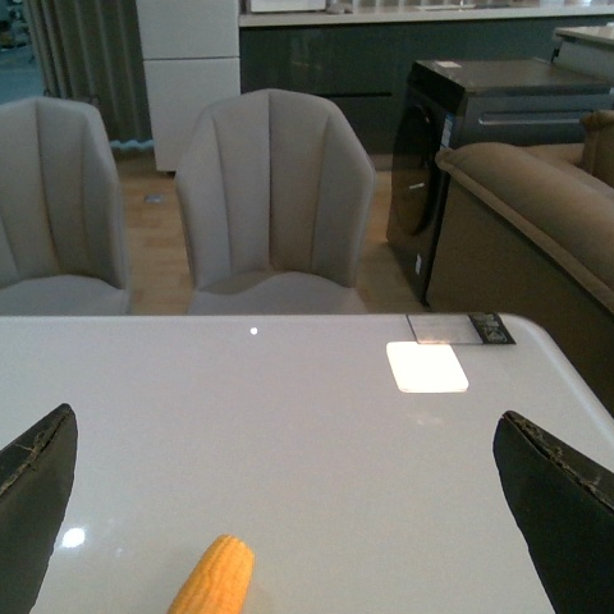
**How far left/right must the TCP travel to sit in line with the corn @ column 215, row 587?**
Left: 2.9 cm.

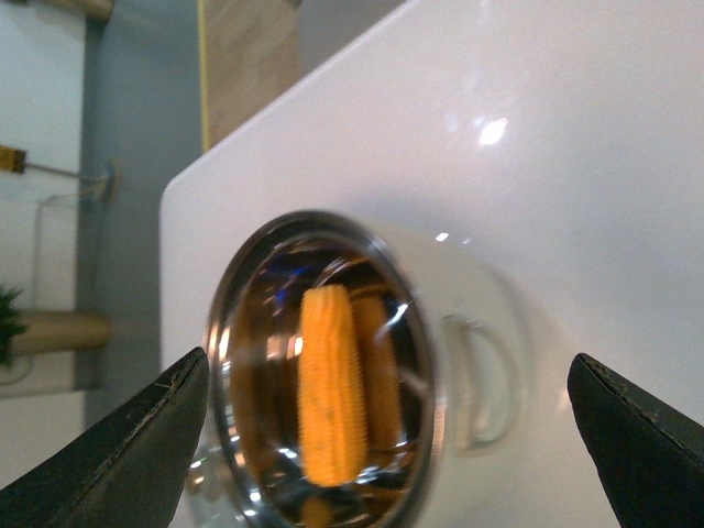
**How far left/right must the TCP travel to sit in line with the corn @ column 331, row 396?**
Left: 2.3 cm.

